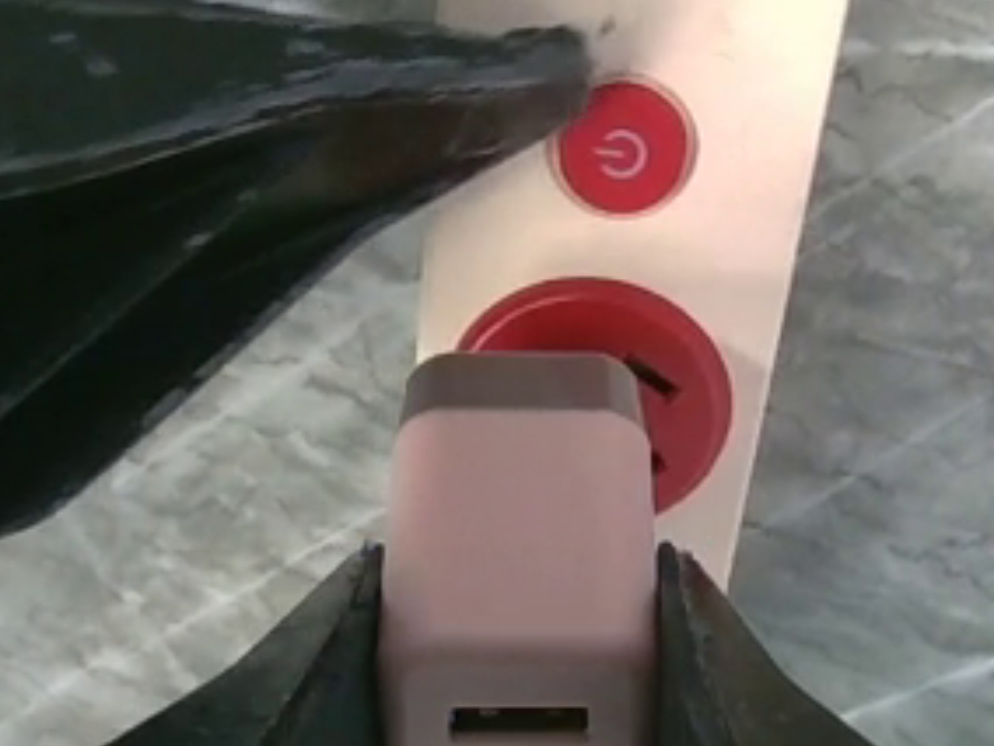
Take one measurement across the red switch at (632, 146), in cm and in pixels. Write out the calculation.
Physical span ≈ 1.6 cm
Edges: (589, 204), (671, 95)
Apparent span = √((671 − 589)² + (204 − 95)²) = 136 px
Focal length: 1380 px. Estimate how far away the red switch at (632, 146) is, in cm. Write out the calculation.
Depth = focal length × physical span ÷ apparent span = 1380 × 1.6 ÷ 136 = 16.2 cm
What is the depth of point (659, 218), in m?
0.165
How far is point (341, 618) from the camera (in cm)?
12.0
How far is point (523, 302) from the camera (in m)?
0.170
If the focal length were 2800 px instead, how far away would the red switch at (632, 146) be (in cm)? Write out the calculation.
Depth = focal length × physical span ÷ apparent span = 2800 × 1.6 ÷ 136 = 32.9 cm
